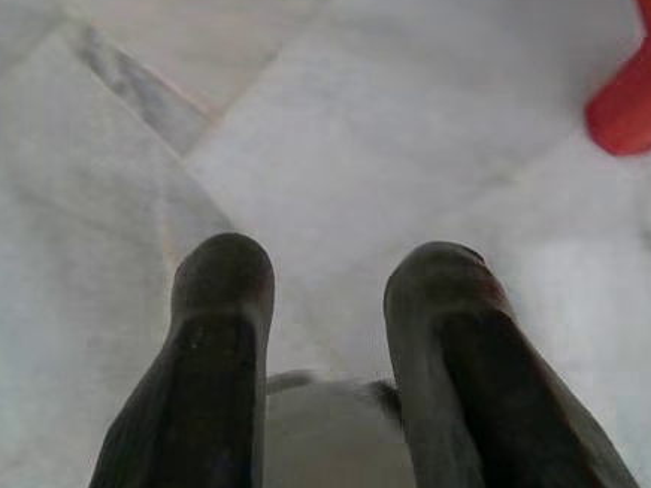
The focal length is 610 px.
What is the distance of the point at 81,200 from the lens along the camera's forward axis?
556mm

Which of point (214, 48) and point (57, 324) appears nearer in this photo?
point (57, 324)

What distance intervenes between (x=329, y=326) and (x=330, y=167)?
0.514ft

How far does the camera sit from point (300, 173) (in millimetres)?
594

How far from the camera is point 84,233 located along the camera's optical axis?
0.55 m

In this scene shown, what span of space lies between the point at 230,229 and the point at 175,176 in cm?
7.5

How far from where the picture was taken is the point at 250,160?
591 mm

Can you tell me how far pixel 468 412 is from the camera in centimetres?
6.6

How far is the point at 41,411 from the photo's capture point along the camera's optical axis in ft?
1.62

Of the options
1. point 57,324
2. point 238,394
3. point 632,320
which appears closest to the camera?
point 238,394

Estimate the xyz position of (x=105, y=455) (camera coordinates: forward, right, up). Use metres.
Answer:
(0.063, -0.023, -0.022)

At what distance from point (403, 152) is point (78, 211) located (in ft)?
1.05

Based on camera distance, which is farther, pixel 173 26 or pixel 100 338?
pixel 173 26

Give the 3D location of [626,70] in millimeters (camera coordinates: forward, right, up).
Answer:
(598, 286, 165)

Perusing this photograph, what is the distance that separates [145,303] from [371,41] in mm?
364

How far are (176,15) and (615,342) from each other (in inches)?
21.43

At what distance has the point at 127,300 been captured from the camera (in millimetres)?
533

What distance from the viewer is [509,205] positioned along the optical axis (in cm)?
61.4

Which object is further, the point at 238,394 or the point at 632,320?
the point at 632,320

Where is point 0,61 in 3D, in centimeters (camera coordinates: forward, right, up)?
(59.5, -32.7, 18.4)

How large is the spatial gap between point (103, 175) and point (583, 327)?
18.68 inches

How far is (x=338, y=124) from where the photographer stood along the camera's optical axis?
2.024 feet

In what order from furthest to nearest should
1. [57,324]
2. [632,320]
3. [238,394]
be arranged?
[632,320], [57,324], [238,394]
